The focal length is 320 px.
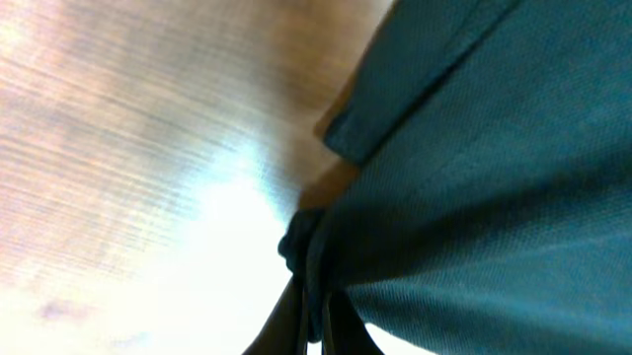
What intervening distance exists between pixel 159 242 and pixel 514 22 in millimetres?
113

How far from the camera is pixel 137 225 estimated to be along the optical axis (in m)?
0.101

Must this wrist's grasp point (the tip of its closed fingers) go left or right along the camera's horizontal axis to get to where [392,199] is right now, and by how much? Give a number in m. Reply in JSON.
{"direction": "right", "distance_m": 0.022}

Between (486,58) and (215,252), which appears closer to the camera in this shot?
(486,58)

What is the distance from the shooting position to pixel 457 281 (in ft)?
0.331

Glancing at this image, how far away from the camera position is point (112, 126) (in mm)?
85

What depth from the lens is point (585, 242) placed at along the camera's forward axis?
91 millimetres

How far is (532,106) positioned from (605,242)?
53mm

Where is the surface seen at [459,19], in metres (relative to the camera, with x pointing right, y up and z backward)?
(0.030, 0.033, -0.066)

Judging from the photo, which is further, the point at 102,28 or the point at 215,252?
the point at 215,252

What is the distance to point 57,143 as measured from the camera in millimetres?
89

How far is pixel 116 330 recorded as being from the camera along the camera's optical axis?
13.0 cm

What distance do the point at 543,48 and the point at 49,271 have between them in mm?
165

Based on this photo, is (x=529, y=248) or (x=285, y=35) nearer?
(x=285, y=35)

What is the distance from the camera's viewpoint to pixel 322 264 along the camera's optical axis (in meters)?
0.096

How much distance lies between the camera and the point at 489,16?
67 millimetres

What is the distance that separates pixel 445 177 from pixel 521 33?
0.037m

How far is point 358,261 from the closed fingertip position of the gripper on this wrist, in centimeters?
1.6

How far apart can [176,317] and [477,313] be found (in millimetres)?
110

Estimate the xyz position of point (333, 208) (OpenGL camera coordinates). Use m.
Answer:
(0.004, -0.008, -0.088)

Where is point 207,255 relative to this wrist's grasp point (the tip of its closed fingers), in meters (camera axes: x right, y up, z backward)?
(-0.035, 0.008, -0.009)

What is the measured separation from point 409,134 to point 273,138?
0.034 meters

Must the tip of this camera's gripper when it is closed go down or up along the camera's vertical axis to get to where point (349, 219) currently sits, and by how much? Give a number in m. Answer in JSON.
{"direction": "up", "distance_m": 0.022}

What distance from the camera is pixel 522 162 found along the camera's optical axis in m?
0.083

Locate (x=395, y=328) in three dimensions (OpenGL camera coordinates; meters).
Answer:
(0.027, -0.052, -0.111)
